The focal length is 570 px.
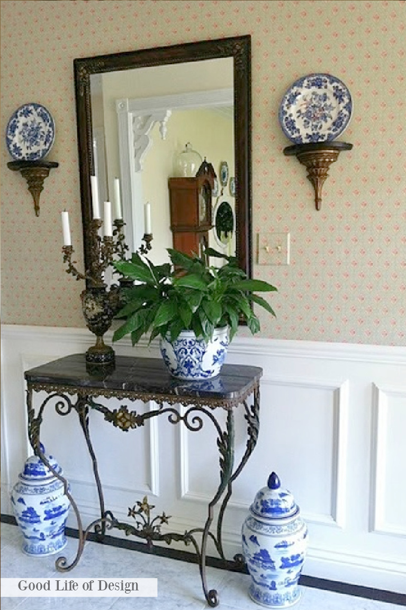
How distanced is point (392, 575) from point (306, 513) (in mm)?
354

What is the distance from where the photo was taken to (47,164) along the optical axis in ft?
7.60

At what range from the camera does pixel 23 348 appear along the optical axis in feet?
8.41

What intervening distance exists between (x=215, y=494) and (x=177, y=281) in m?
1.00

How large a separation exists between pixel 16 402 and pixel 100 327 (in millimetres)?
818

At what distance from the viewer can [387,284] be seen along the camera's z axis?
193 cm

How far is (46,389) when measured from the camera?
2.04 metres

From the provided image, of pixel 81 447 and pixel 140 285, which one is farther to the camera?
pixel 81 447

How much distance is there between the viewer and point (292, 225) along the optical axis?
2027mm

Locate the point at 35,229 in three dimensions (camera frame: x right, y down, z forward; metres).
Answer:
(-0.72, -0.33, 2.46)

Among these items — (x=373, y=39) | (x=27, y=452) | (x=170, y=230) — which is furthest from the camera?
(x=27, y=452)

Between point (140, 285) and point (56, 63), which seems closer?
point (140, 285)

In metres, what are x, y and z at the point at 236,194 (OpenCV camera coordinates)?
(0.12, -0.40, 2.06)

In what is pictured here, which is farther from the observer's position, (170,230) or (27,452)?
(27,452)

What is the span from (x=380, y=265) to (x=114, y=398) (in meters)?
1.19

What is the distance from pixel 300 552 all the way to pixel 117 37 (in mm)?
2010

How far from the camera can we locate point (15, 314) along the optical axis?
2.56 meters

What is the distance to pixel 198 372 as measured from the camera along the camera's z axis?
1.88 metres

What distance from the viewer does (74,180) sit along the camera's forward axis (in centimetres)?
235

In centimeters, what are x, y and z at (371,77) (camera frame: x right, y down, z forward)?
(55, -74, 186)

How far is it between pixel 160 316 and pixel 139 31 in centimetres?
115

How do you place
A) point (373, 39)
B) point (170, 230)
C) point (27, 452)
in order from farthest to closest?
point (27, 452)
point (170, 230)
point (373, 39)

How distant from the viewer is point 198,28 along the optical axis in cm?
207
